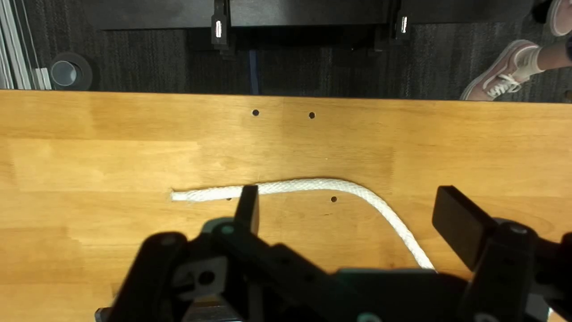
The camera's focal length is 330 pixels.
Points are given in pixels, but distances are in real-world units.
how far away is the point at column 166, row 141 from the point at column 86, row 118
112 millimeters
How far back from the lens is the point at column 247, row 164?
482 millimeters
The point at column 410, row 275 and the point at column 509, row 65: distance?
1298 millimeters
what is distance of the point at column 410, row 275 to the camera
95 millimeters
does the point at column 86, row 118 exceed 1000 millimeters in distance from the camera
No
